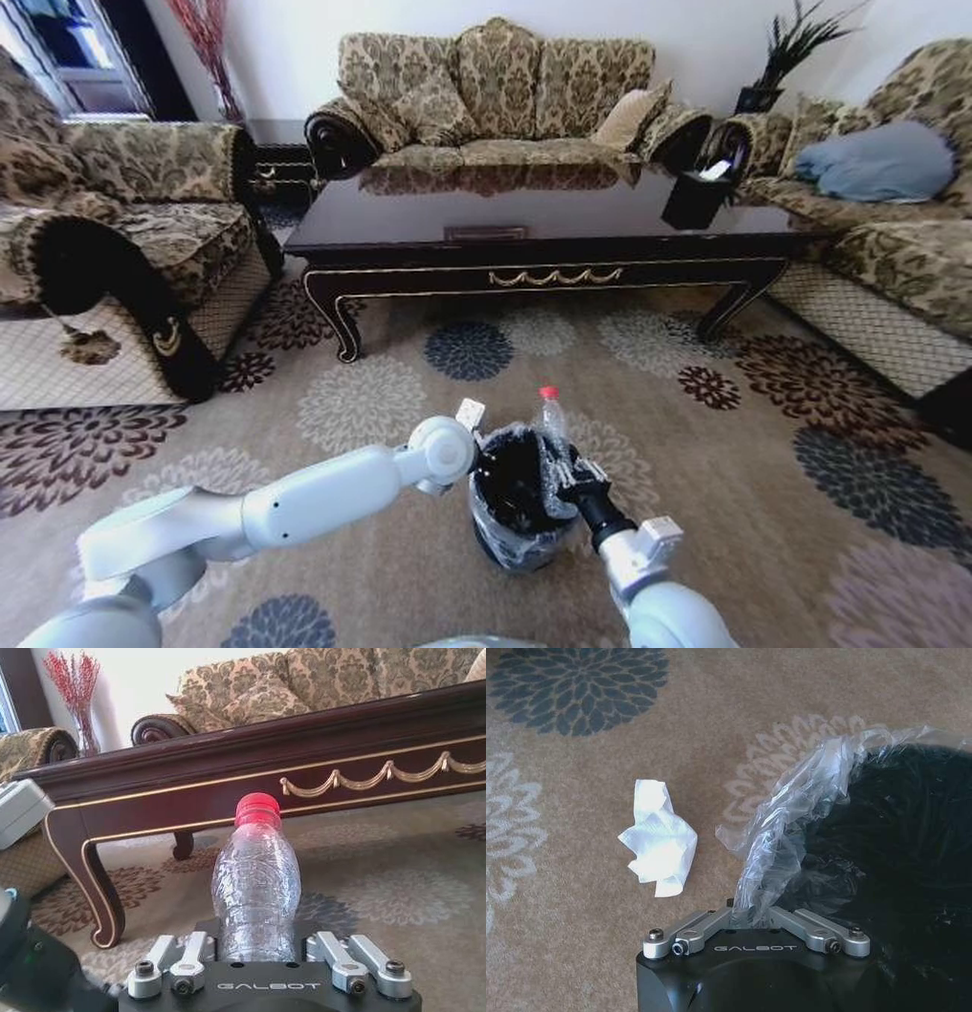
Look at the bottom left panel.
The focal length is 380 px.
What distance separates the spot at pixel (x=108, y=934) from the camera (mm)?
1008 millimetres
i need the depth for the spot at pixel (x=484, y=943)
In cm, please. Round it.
76 centimetres
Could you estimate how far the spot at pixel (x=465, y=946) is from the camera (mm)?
756 millimetres
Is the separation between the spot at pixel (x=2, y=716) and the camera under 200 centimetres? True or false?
false
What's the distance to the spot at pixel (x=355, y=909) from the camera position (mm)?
981 millimetres
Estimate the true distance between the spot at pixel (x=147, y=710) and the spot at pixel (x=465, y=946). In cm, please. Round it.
268 centimetres
